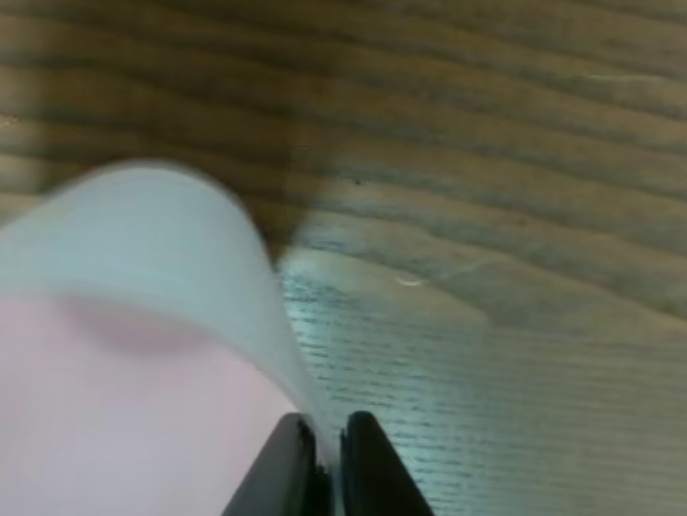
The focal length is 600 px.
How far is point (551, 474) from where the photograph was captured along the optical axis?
191 millimetres

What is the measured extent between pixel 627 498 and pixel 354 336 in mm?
106

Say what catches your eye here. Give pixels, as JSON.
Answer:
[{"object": "cup", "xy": [56, 397]}]

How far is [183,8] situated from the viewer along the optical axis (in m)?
0.14

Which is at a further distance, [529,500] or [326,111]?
[529,500]

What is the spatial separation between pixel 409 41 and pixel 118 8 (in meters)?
0.07

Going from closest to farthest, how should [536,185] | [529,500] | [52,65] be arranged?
[52,65] < [536,185] < [529,500]

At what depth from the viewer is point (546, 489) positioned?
193 mm

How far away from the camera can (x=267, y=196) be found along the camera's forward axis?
15.3cm

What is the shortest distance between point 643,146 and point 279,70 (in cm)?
9.6

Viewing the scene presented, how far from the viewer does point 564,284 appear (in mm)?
169

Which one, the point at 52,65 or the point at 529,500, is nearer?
the point at 52,65

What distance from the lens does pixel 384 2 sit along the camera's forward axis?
0.14 meters

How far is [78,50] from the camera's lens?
137 millimetres

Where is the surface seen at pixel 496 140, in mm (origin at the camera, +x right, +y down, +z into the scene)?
(39, -30, 153)

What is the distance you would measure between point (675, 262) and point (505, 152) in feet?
0.20

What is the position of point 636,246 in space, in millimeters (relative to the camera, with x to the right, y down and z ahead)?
(79, -3, 166)

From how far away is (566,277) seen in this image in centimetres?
16.8
